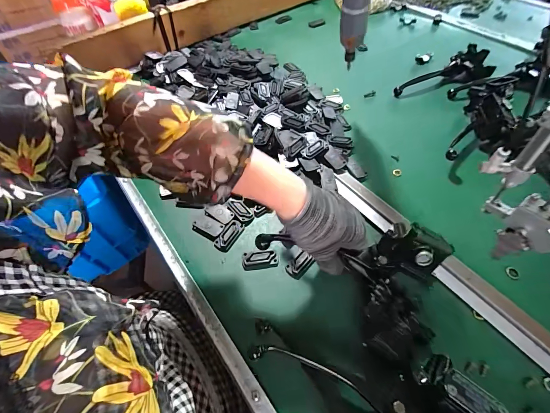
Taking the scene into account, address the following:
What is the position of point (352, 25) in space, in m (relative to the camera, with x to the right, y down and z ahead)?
(0.113, -0.266, 0.427)

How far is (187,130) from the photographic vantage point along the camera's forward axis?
25.4cm

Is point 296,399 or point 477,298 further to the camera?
point 477,298

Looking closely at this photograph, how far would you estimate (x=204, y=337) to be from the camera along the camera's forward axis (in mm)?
401

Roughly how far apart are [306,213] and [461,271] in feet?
0.778

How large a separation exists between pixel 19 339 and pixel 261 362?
23.2 cm

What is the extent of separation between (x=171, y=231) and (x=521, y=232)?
1.348 ft

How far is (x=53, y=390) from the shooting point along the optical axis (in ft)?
0.538

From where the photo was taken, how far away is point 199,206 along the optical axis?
0.452 m

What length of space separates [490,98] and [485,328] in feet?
1.192

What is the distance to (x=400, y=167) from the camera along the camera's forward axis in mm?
484

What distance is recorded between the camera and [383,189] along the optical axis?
0.470m

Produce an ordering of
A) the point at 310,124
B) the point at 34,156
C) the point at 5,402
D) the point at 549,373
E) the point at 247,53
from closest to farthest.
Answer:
the point at 5,402
the point at 34,156
the point at 549,373
the point at 310,124
the point at 247,53

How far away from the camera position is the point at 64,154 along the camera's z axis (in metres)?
0.228

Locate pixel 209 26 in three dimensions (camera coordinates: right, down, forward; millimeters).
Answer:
(-169, -465, 750)

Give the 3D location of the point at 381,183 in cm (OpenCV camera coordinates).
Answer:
(17.3, -3.7, 47.5)

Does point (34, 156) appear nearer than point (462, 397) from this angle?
Yes

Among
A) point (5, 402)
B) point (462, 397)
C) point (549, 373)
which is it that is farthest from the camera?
point (549, 373)

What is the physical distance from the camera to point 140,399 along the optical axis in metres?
0.190

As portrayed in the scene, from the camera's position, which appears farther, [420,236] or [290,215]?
[420,236]

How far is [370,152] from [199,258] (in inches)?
12.99

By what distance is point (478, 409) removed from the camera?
23.4 cm

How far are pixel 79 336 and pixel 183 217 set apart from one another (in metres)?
0.274
